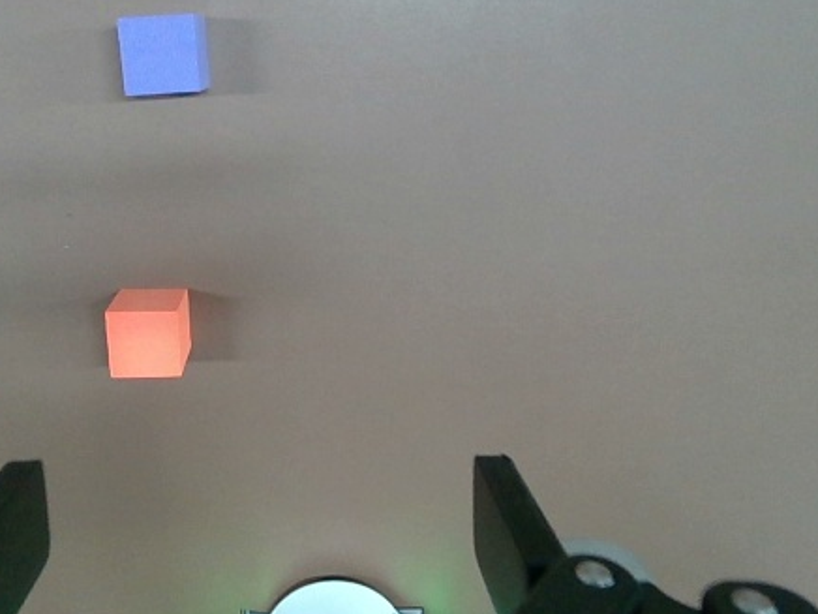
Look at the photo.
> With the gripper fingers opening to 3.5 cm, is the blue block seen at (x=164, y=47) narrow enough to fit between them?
No.
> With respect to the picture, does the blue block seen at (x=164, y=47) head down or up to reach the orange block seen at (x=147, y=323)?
Down.
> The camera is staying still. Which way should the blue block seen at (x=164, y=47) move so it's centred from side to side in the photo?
Right.
